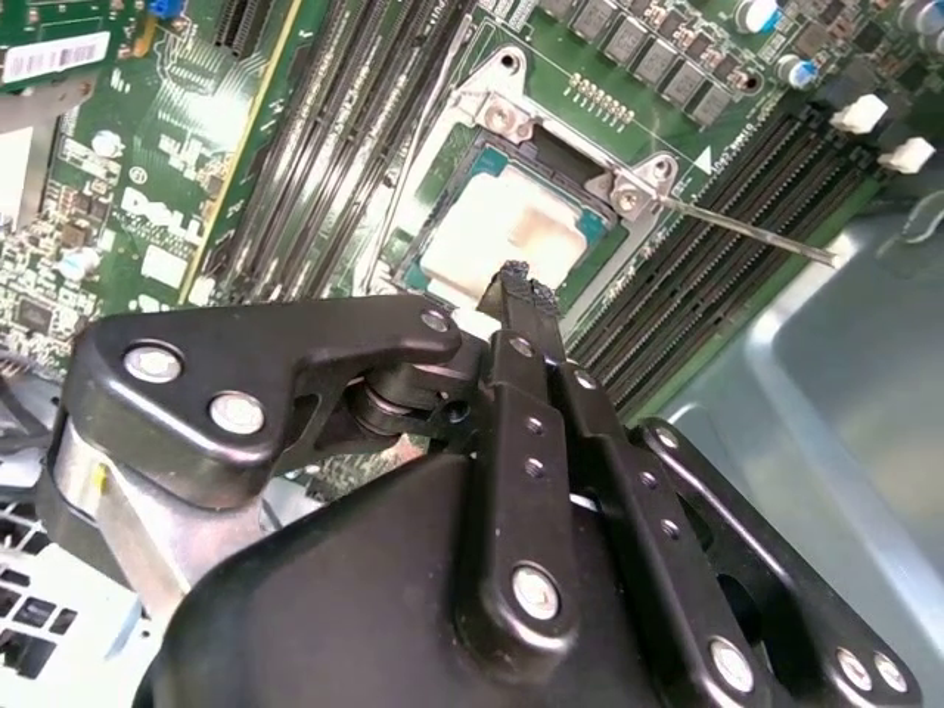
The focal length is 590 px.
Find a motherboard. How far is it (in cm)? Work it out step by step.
Pixel: (270, 151)
Edge pixels: (37, 209), (860, 209)
Apparent size = 860 − 37 = 823 px
Physical size ≈ 26.5 cm
Depth = focal length × physical size / apparent size = 590 × 26.5 / 823 = 19.0 cm
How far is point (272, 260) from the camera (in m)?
0.193
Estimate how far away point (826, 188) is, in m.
0.178
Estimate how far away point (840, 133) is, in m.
0.158
